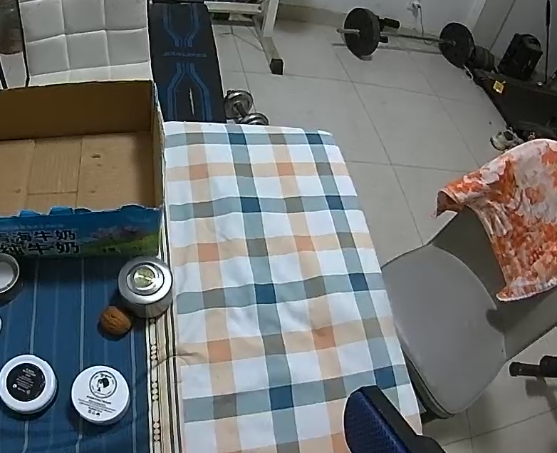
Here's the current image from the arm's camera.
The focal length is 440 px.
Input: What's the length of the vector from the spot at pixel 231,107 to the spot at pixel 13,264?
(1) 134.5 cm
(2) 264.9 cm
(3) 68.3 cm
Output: 1
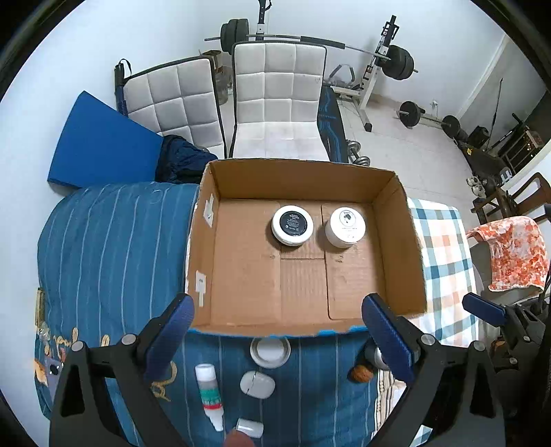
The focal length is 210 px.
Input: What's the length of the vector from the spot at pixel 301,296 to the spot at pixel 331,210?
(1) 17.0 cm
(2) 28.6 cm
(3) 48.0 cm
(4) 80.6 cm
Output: 1
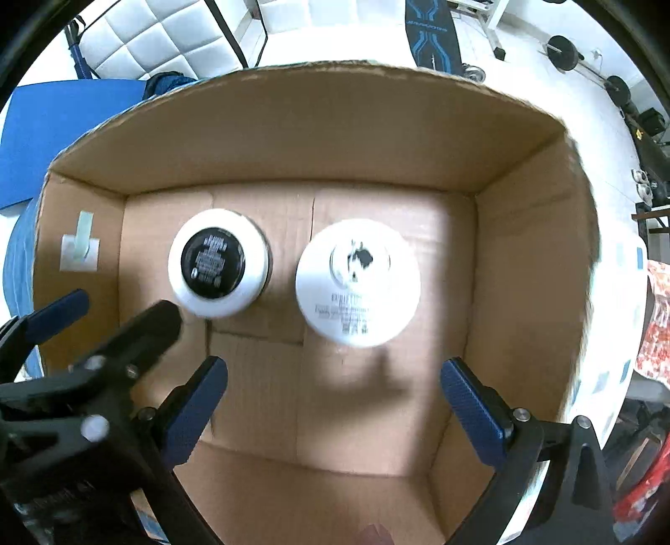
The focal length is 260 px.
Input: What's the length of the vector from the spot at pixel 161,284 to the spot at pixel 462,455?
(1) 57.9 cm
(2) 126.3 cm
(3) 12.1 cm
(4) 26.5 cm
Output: 4
